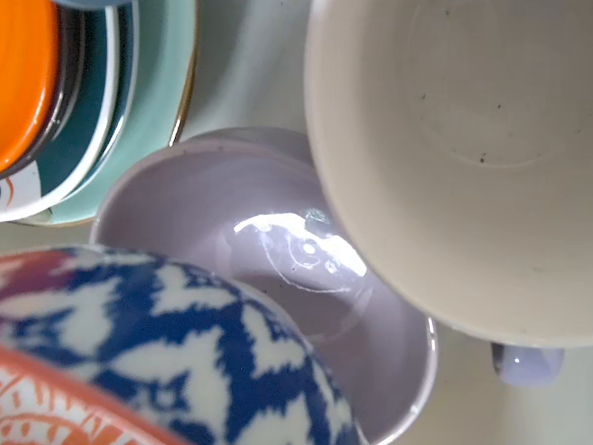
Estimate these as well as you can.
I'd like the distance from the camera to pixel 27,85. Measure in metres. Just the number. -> 0.153
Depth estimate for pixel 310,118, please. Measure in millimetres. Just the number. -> 74
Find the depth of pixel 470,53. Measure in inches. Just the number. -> 5.4
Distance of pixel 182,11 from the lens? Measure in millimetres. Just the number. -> 143
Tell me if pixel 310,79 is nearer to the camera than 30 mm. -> no
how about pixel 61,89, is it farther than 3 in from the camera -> yes
